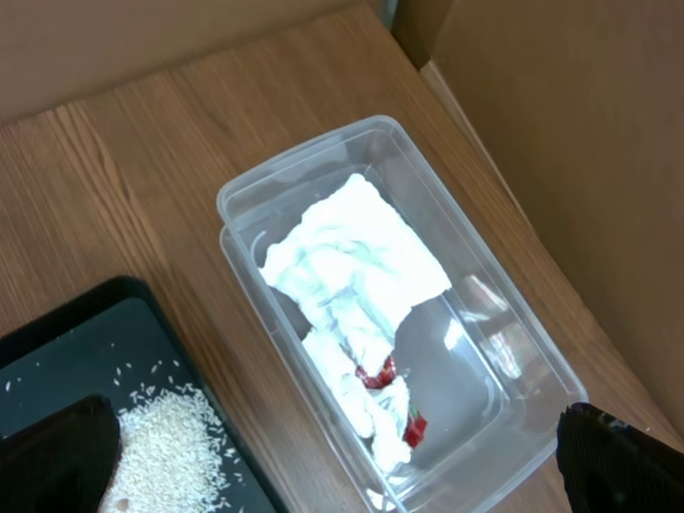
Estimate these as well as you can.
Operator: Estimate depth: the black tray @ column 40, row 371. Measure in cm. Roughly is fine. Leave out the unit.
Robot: 39
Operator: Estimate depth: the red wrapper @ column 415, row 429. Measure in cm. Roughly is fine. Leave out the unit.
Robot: 42
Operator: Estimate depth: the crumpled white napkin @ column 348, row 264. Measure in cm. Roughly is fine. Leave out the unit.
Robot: 45
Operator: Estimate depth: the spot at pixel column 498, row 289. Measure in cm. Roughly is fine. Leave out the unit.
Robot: 42
